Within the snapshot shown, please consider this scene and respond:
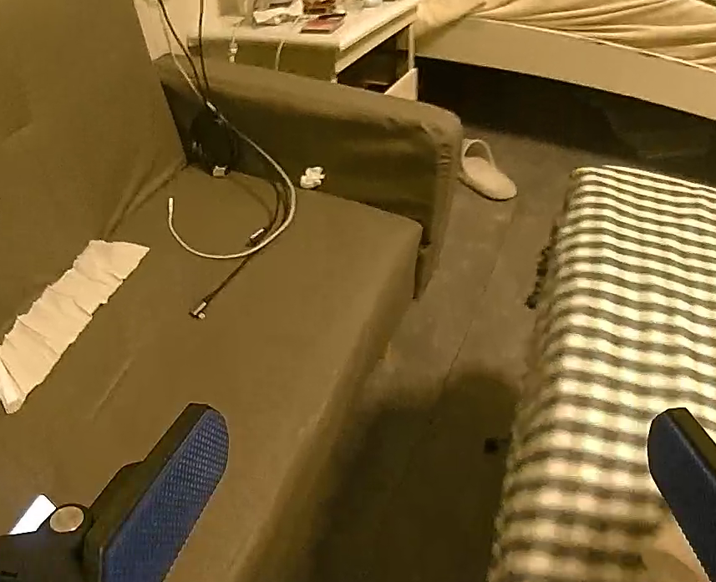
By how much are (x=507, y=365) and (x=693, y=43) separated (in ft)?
3.121

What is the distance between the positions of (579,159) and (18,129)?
4.548ft

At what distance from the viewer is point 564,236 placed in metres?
0.408

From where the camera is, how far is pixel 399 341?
96.6 centimetres

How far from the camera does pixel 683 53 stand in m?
1.009

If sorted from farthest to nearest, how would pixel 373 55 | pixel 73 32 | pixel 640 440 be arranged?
pixel 373 55, pixel 73 32, pixel 640 440

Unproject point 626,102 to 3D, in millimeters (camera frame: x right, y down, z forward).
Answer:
(851, -611, 1408)

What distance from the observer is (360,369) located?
63.3 cm

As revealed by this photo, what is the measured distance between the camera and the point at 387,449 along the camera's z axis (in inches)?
32.12

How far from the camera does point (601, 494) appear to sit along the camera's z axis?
9.47 inches

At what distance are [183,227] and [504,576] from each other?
67.1cm

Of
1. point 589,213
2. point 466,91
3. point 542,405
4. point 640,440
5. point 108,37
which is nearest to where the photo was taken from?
point 640,440

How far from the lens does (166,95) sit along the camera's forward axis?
32.42 inches

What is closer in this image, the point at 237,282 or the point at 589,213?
the point at 589,213

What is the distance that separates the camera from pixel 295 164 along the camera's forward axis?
31.99 inches

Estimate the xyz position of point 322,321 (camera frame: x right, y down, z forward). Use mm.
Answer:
(-44, 37, 619)

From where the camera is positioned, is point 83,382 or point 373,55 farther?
point 373,55

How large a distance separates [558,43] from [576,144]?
38.4 centimetres

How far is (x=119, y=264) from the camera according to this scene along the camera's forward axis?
699mm

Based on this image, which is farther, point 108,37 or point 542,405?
point 108,37

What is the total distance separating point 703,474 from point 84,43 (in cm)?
85.0

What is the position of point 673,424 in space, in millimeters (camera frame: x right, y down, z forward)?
(64, 29, 89)

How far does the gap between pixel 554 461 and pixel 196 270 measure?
552 millimetres
